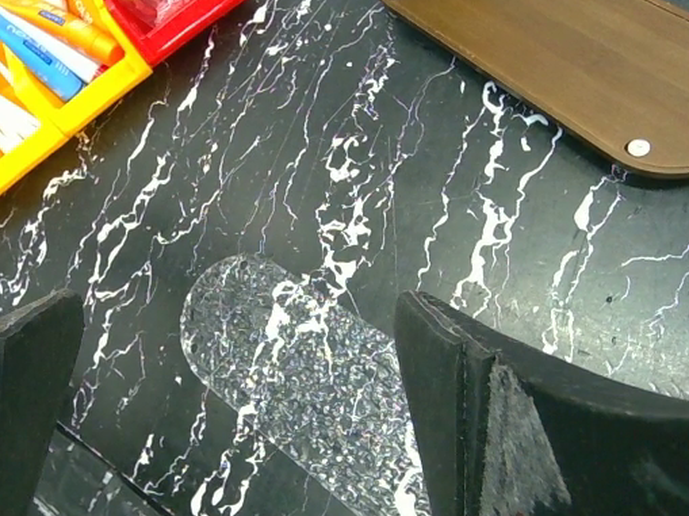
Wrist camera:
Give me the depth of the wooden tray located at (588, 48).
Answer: About 14.1 inches.
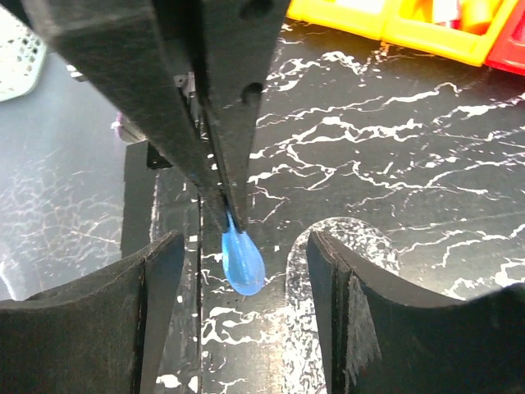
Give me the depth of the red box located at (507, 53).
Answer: About 13.1 inches.
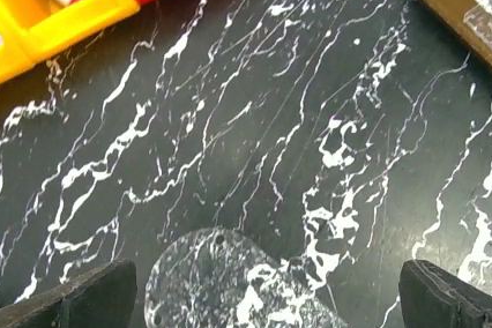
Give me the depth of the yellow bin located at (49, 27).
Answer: About 16.4 inches.
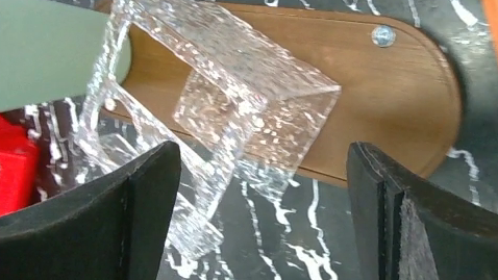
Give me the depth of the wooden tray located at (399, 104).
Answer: About 8.6 inches.
